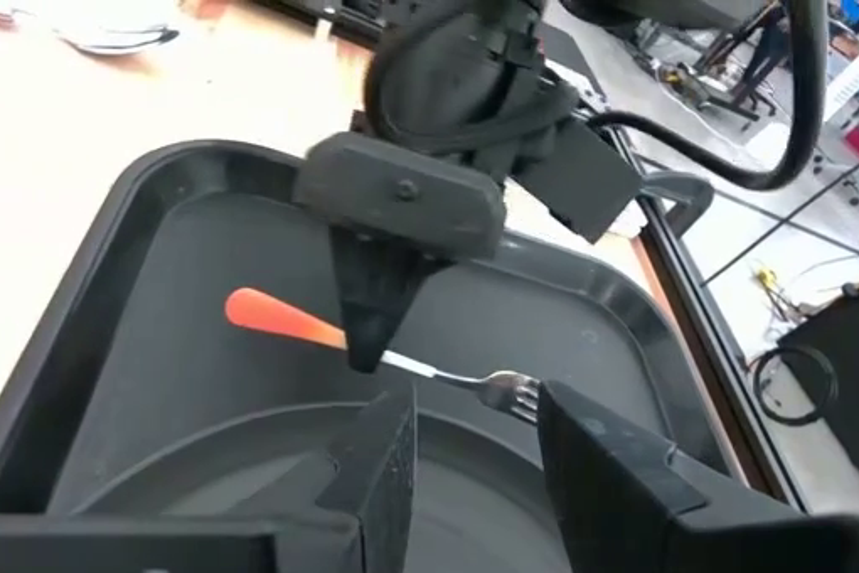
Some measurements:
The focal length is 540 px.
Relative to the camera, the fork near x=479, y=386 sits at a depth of 29.7 centimetres.
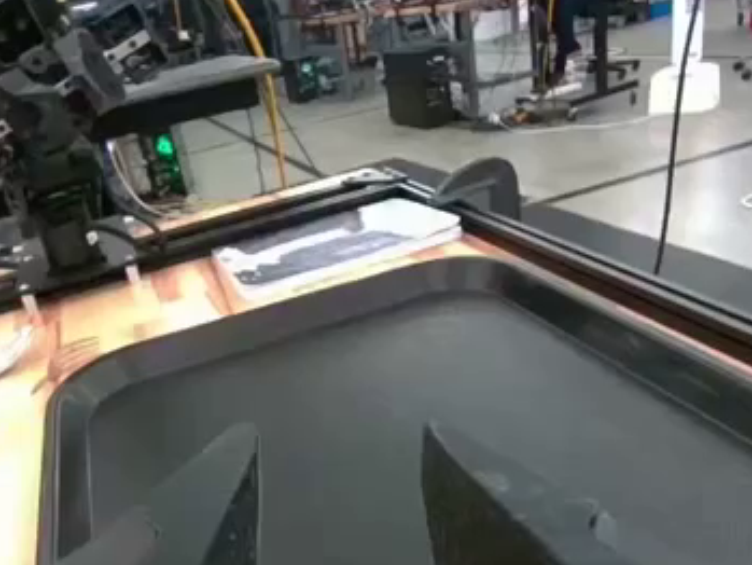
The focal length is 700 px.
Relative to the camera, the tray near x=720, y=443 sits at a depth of 34.4 centimetres.
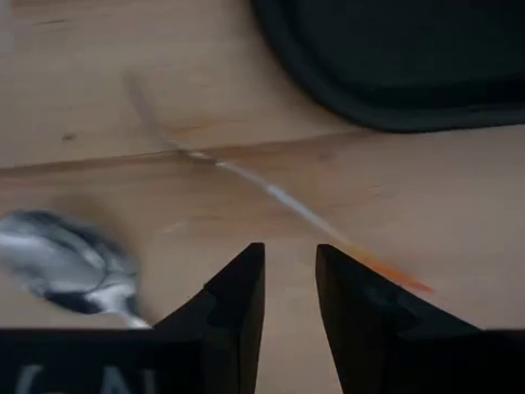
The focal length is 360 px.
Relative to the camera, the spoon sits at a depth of 15.2 centimetres.
